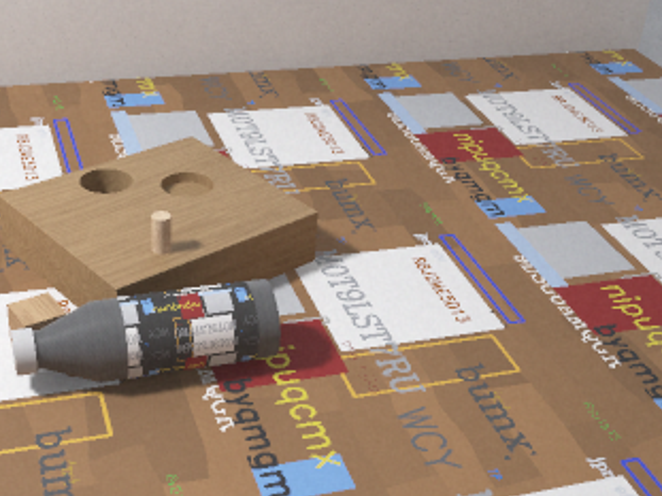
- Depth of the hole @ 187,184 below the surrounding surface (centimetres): 0.9 centimetres
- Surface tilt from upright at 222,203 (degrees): 89°
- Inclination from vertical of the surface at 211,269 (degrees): 0°
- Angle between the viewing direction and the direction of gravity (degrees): 59°
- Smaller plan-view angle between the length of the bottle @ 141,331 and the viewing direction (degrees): 68°
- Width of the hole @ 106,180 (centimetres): 4.2 centimetres
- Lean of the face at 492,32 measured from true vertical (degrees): 0°
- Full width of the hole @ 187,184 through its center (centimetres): 4.3 centimetres
